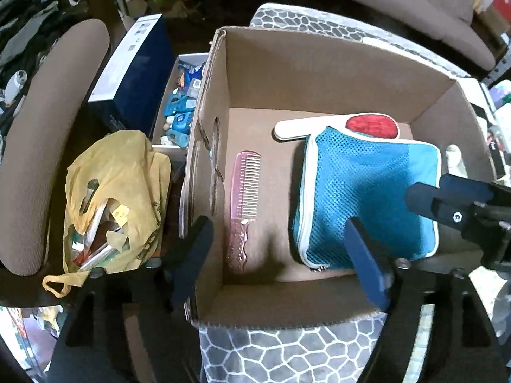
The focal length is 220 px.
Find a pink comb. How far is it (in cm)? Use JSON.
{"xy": [245, 182], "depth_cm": 27.3}
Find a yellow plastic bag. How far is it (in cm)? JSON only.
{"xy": [132, 174], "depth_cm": 37.7}
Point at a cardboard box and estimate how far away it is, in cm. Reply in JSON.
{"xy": [262, 77], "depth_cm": 25.7}
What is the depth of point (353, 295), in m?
0.156
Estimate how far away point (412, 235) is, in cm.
24.3
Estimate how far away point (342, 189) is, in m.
0.250
